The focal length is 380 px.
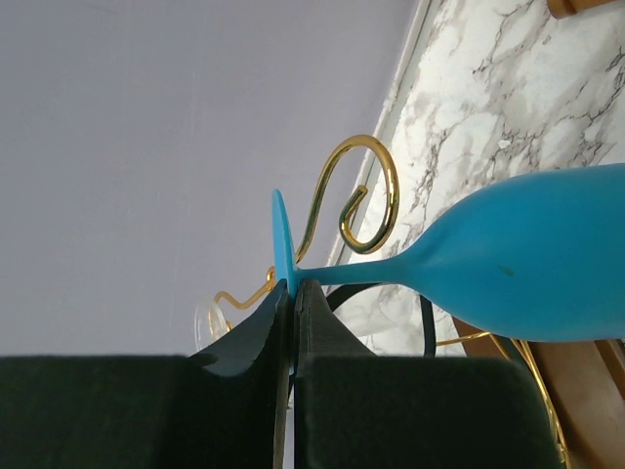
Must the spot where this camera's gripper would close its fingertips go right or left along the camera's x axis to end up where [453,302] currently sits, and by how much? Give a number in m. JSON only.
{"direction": "right", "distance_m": 0.064}

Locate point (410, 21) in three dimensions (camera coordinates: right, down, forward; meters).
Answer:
(0.112, -0.259, 0.451)

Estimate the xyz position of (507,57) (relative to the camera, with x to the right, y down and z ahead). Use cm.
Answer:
(18.1, -17.2, 35.8)

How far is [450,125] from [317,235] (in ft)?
0.813

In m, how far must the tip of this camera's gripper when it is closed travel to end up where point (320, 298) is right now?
0.032

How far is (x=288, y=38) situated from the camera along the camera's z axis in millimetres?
400

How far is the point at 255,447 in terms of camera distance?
62mm

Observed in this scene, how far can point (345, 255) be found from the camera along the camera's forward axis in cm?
58.9

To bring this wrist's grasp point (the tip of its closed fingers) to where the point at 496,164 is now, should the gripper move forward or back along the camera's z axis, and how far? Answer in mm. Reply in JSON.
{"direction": "forward", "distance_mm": 224}

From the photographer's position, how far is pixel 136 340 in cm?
51.3

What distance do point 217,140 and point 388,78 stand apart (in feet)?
0.759

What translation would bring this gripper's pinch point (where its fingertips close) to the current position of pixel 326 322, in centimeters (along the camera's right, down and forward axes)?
(1.0, 0.3, -5.2)

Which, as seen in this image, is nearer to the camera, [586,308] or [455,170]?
[586,308]

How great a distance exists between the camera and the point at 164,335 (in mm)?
534

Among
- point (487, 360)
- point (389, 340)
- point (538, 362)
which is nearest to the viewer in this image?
point (487, 360)

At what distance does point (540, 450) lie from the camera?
29mm

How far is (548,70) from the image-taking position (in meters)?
0.330

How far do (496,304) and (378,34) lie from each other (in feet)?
1.312

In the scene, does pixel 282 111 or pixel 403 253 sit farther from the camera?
pixel 282 111

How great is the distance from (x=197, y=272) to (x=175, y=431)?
0.496 m

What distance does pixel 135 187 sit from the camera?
40.4 cm

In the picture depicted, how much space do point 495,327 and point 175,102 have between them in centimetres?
35.3

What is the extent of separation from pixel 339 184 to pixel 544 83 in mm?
275

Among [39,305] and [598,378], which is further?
[39,305]

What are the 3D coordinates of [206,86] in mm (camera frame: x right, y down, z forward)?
(-111, -155, 387)

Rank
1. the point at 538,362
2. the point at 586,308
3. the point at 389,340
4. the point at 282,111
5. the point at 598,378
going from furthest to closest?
the point at 389,340 > the point at 282,111 > the point at 538,362 > the point at 598,378 > the point at 586,308

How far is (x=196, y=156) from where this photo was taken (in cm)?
42.1
